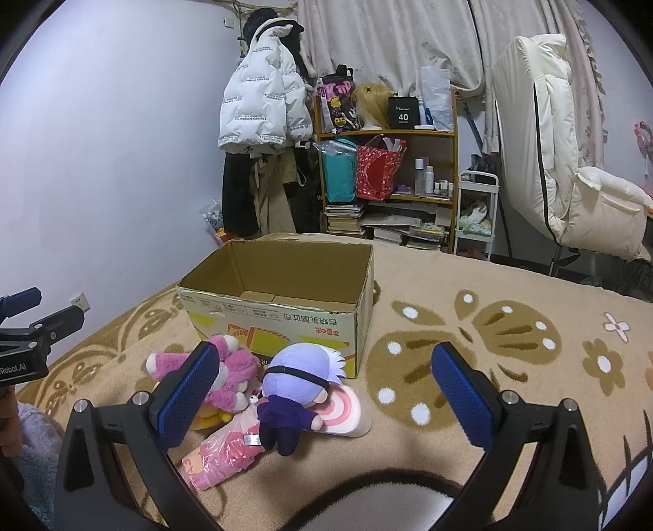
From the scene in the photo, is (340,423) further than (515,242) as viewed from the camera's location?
No

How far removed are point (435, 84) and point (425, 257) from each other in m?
0.891

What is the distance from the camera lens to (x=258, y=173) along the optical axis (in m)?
1.192

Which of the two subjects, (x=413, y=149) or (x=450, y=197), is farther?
(x=413, y=149)

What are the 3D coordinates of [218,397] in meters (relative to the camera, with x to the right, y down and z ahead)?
(-0.101, 0.119, 0.202)

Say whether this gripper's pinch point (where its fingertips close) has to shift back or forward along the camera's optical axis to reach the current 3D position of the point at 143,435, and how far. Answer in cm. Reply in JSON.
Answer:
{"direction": "back", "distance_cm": 8.6}

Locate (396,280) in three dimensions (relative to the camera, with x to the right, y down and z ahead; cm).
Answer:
(13.8, 1.9, 47.6)

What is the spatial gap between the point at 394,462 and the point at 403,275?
36.9 cm

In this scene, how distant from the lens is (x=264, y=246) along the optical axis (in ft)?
1.296

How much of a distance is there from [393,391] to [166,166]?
1.383m

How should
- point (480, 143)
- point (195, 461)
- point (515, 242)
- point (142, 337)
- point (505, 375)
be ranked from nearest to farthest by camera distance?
1. point (195, 461)
2. point (505, 375)
3. point (142, 337)
4. point (480, 143)
5. point (515, 242)

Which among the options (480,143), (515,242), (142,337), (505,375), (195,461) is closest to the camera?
(195,461)

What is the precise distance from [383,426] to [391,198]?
1.095m

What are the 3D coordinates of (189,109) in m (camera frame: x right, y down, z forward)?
(-0.763, -0.905, 1.042)

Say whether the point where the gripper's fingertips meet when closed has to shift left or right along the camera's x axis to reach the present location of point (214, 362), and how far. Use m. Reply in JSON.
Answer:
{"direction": "left", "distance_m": 0.049}

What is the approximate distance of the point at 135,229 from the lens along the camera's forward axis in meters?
0.984

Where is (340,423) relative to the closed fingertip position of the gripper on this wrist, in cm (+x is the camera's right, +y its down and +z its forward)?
(1.2, 9.9, 6.5)

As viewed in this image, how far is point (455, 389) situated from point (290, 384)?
146 mm

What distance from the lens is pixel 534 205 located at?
63.0cm

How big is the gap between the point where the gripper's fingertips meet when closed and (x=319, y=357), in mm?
92

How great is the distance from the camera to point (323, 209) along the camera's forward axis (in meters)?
1.331

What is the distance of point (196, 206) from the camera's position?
4.129ft

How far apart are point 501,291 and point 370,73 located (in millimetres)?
1295

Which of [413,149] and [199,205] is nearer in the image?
[413,149]

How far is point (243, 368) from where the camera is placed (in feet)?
0.743

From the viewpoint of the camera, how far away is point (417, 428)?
21.6cm

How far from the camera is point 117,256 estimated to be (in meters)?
0.922
